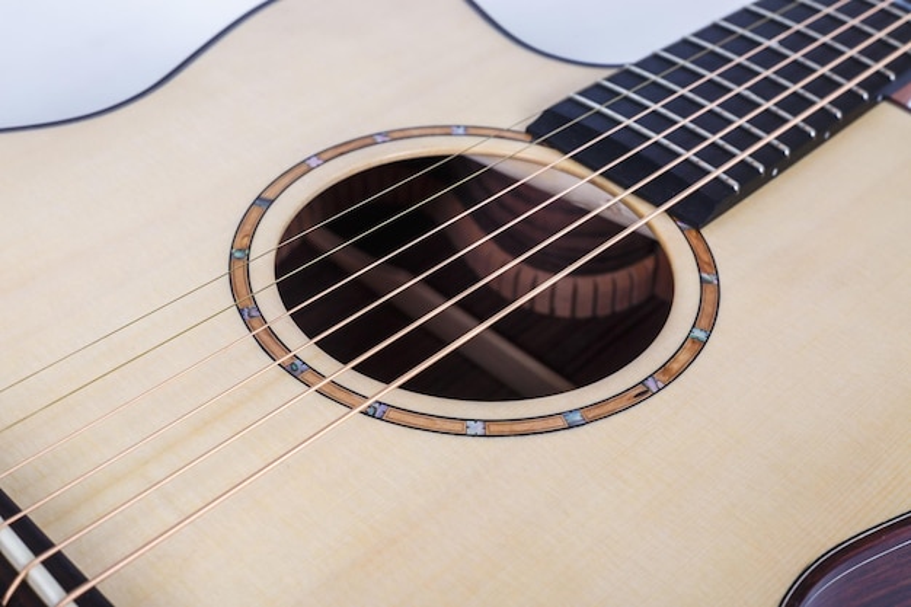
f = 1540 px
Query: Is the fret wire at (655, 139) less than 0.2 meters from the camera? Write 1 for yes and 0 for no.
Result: 0
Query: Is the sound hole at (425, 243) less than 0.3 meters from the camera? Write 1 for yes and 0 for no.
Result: 0
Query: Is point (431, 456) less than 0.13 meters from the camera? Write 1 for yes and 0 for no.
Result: 0
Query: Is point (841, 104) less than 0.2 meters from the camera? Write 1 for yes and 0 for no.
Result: 0
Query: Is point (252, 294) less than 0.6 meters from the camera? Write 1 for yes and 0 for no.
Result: 1
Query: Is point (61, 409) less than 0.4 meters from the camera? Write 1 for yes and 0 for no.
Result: 1
